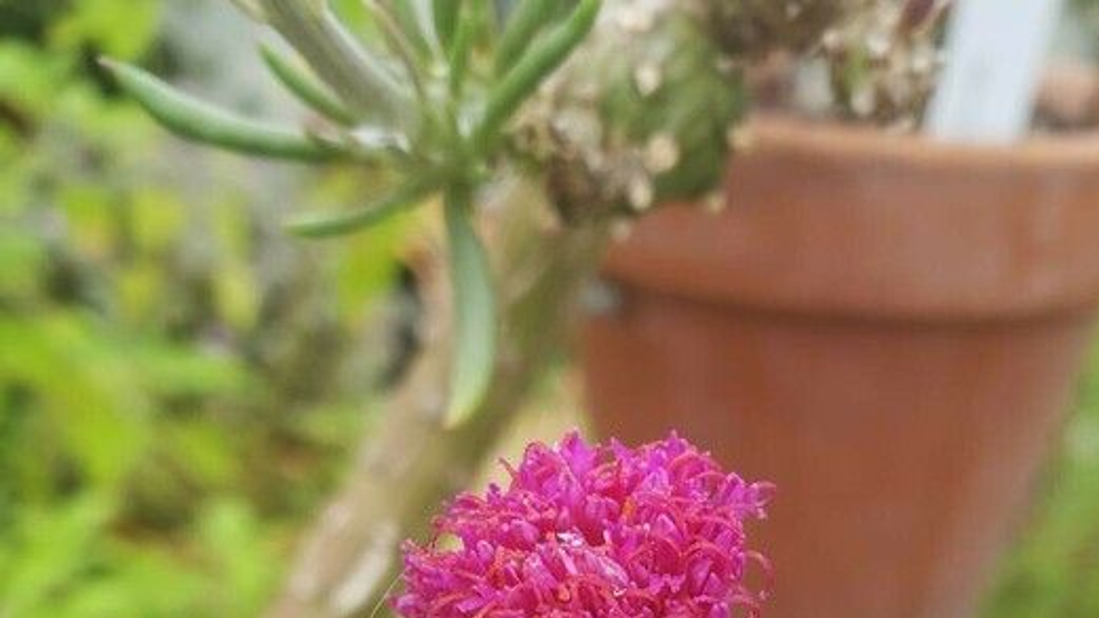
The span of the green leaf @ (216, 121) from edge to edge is 0.4 cm.
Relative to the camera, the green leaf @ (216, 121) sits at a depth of 30.2 cm.
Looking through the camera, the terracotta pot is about 44.6 cm away.
